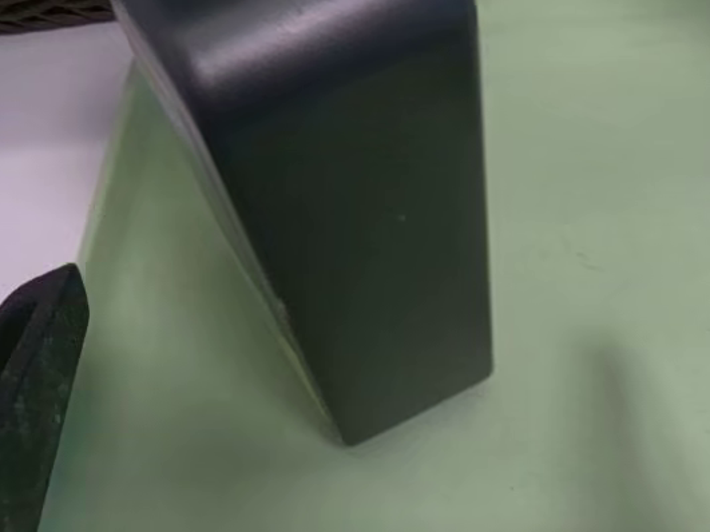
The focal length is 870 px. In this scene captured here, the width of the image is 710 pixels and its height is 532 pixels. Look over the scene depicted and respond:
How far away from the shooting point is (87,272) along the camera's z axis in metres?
0.193

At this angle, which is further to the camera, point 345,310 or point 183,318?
point 183,318

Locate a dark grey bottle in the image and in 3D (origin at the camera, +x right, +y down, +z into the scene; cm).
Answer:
[314,143], at (-0.5, -1.4, 9.8)

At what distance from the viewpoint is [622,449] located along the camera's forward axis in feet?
0.523

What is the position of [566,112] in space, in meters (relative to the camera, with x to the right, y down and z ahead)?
(0.050, -0.036, 0.210)

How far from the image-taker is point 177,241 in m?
0.204

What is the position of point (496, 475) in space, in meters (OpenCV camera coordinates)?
(0.027, 0.039, 0.160)

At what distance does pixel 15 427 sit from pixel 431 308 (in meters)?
0.067

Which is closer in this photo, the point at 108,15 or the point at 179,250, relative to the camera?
the point at 179,250

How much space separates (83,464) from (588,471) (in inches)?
3.95

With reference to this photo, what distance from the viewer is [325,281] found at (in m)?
0.119

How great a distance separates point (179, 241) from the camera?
204 millimetres

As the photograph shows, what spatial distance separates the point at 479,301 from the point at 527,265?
0.048m

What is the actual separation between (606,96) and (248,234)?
13.1 cm

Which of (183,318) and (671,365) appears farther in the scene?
(183,318)

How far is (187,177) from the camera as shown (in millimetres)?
215

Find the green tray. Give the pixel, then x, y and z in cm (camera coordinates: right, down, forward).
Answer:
[690,501], at (6.0, 4.2, 15.2)

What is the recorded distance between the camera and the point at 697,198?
7.46 inches

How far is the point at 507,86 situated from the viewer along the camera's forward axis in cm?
21.8
